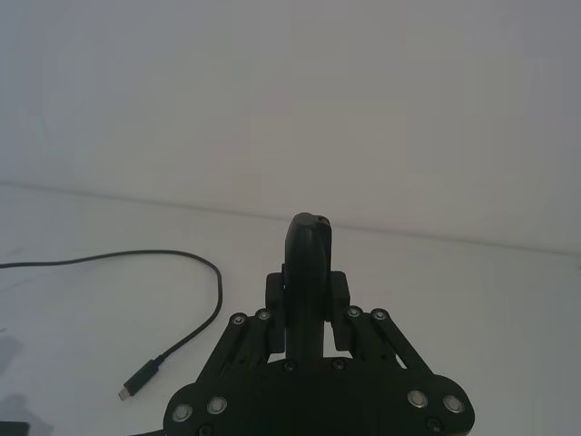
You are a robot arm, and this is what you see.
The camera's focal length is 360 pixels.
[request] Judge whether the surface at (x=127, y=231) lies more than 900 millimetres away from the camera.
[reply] no
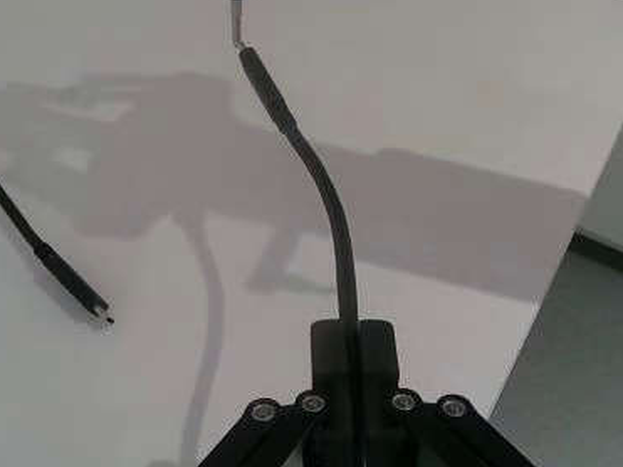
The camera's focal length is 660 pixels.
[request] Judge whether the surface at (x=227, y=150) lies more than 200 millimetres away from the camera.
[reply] yes
